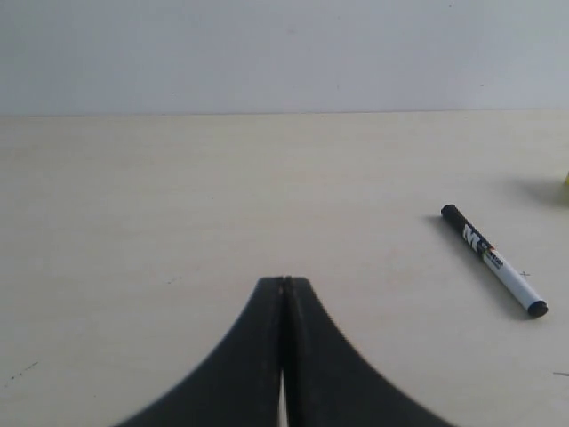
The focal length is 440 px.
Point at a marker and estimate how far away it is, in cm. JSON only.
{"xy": [516, 284], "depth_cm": 37.3}
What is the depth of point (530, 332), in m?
0.345
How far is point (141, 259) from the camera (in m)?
0.395
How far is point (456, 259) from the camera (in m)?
0.413
